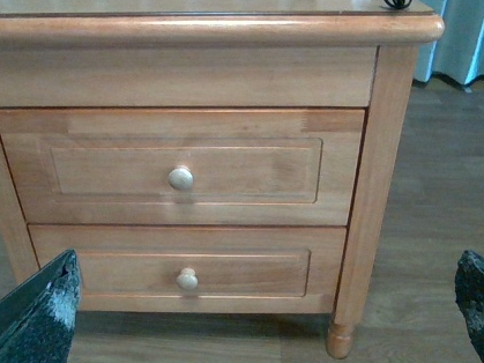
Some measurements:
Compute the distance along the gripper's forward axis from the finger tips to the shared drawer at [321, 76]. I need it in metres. 0.339
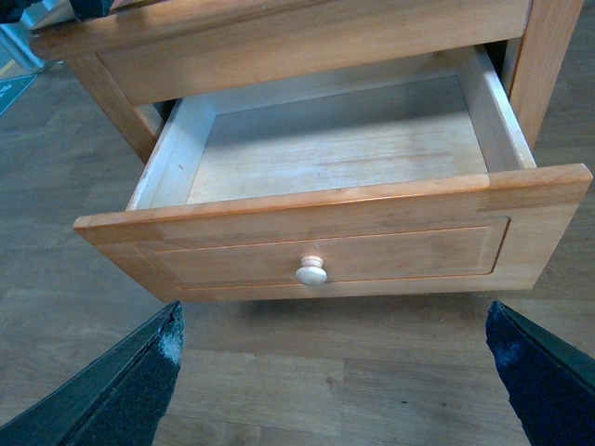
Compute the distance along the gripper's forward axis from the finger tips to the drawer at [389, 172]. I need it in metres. 0.295
